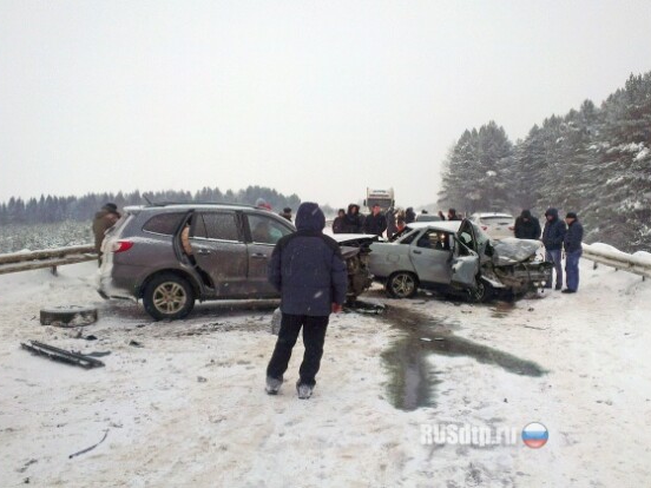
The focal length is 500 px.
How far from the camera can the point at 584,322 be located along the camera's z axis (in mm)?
8434

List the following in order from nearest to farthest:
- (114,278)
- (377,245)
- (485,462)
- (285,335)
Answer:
(485,462)
(285,335)
(114,278)
(377,245)

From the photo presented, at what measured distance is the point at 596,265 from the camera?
13446 millimetres

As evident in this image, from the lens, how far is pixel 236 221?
8.80 metres

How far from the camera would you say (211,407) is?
4.71 meters

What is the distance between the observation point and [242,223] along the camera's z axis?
28.9 feet

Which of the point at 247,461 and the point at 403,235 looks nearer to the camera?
the point at 247,461

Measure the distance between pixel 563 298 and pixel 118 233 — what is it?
29.5ft

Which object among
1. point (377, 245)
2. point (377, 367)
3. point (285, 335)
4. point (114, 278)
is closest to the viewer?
point (285, 335)

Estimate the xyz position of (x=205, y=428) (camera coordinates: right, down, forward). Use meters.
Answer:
(-1.01, 1.56, 4.25)

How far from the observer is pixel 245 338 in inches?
282

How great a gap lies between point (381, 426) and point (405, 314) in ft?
16.8

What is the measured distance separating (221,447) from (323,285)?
1.72 metres

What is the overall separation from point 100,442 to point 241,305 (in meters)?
5.71

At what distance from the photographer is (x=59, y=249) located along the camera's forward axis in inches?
464

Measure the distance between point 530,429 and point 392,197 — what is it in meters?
29.9

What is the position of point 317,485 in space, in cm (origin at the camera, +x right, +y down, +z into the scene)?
(-5, 164, 338)

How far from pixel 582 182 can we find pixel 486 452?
4919 centimetres

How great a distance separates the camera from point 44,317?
7.90 metres

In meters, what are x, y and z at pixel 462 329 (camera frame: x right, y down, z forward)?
(2.25, 1.40, 8.09)

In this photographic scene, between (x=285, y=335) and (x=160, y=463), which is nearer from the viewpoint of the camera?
(x=160, y=463)

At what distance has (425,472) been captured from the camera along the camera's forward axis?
139 inches

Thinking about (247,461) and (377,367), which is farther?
(377,367)
